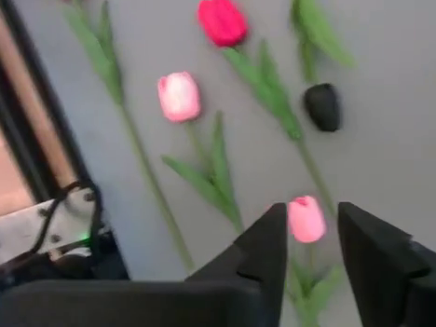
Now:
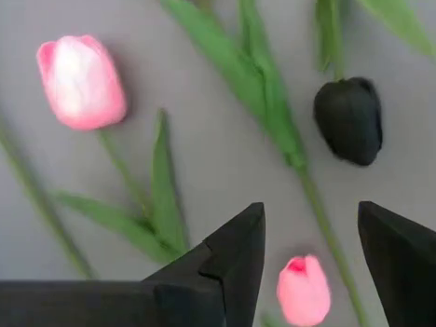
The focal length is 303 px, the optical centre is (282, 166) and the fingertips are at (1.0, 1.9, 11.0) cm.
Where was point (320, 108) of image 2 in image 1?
[305, 100]
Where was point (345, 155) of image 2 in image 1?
[323, 126]
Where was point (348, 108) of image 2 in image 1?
[319, 98]
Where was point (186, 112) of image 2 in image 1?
[233, 111]
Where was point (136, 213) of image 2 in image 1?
[204, 173]
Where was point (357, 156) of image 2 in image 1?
[327, 124]
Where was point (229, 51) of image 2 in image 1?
[256, 76]
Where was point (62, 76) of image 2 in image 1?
[171, 93]
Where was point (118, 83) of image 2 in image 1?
[198, 96]
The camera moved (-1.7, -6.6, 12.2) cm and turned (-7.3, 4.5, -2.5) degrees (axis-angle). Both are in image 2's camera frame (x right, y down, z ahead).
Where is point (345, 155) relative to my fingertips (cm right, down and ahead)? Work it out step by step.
Same point in image 1: (323, 126)
Lens distortion: small
Corrected for the turn = (323, 126) rotated by (7.3, -4.5, 2.5) degrees = (302, 88)
Parallax in y = 88 - 155 = -67 px
Pixels from centre = 88 - 166 = -78 px
Depth = (focal length × move down - pixels from centre × move ahead) / parallax = (303 × (-6.6) - (-78) × 12.2) / (-67) = (-1999.8 - (-951.6)) / (-67) = -1048.2 / (-67) = 15.6 cm
Right of the camera = (x - centre x) × depth / focal length = (345 - 282) × 15.6 / 303 = 3.2 cm
Down from the camera = (y - centre y) × depth / focal length = (155 - 166) × 15.6 / 303 = -0.6 cm
From the fingertips = (right, down, depth) - fingertips = (3.2, -0.6, 15.6) - (1.0, 1.9, 11.0) = (2.2, -2.5, 4.6) cm
Would the fingertips close on that exact spot? no
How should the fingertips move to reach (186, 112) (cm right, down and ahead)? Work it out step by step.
Same point in image 1: (233, 111)
Lens distortion: small
Corrected for the turn = (233, 111) rotated by (7.3, -4.5, 2.5) degrees = (210, 66)
Parallax in y = 66 - 112 = -46 px
Pixels from centre = 66 - 166 = -100 px
Depth = (focal length × move down - pixels from centre × move ahead) / parallax = (303 × (-6.6) - (-100) × 12.2) / (-46) = (-1999.8 - (-1220)) / (-46) = -779.8 / (-46) = 17.0 cm
Right of the camera = (x - centre x) × depth / focal length = (186 - 282) × 17.0 / 303 = -5.4 cm
Down from the camera = (y - centre y) × depth / focal length = (112 - 166) × 17.0 / 303 = -3.0 cm
From the fingertips = (right, down, depth) - fingertips = (-5.4, -3.0, 17.0) - (1.0, 1.9, 11.0) = (-6.4, -4.9, 6.0) cm
Would the fingertips close on that exact spot? no
